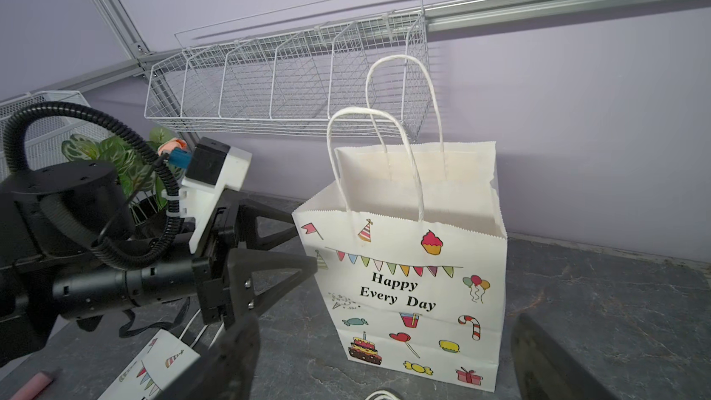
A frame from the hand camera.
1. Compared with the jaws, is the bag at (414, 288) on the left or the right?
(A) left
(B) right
B
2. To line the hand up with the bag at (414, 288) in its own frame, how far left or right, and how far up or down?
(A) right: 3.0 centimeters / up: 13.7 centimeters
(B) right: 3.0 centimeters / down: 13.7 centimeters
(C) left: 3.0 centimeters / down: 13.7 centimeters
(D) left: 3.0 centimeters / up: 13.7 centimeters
B
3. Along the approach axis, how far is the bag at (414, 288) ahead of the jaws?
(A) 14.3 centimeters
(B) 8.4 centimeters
A
